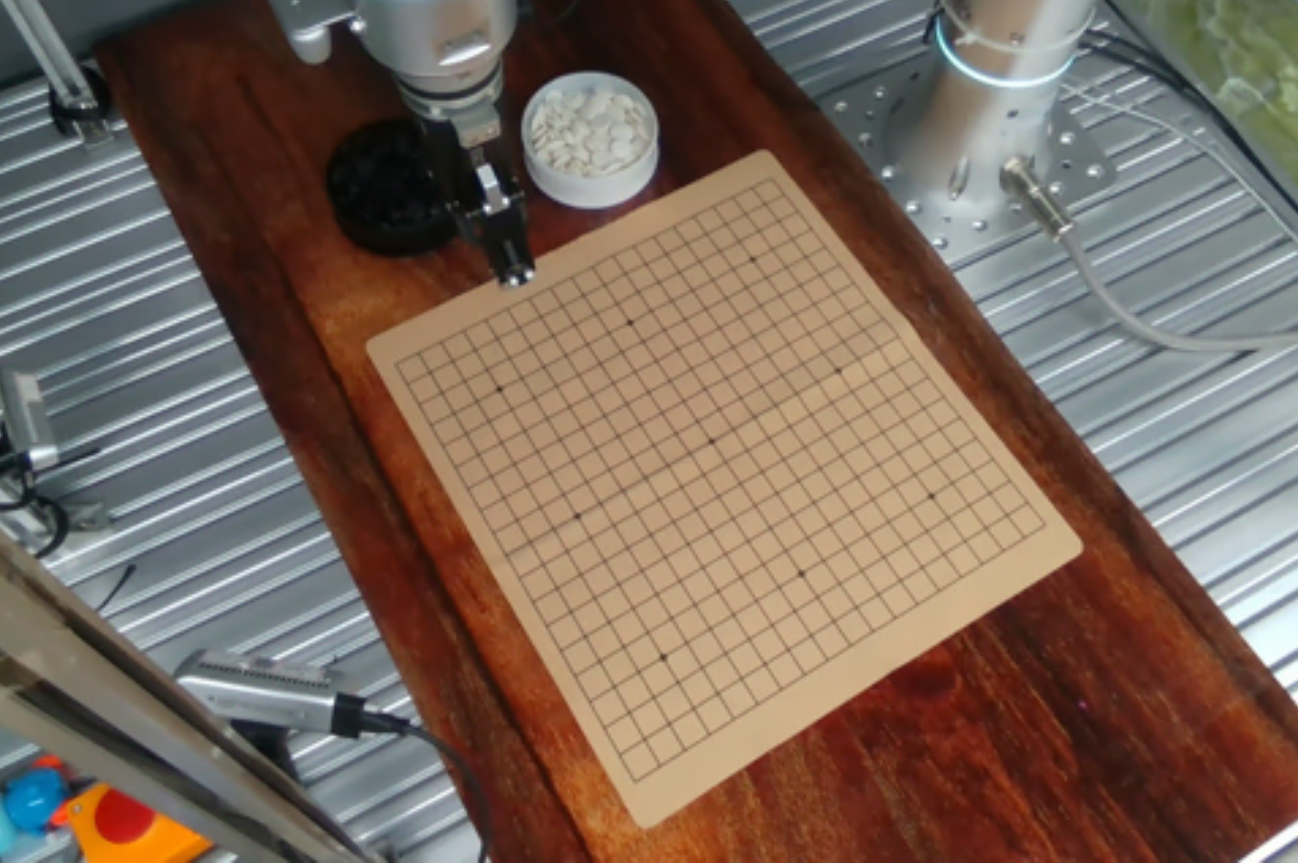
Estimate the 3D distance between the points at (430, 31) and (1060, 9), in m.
0.54
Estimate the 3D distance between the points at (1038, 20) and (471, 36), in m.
0.51
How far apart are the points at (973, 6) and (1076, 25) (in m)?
0.09
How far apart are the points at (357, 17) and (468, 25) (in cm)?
6.6
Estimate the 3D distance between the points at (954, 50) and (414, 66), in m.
0.53
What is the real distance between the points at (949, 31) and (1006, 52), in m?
0.06
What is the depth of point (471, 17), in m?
0.71
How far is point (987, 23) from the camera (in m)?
1.03
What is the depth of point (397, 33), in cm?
71.0
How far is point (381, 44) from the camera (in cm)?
72.5
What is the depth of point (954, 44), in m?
1.08
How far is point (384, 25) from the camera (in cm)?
70.7
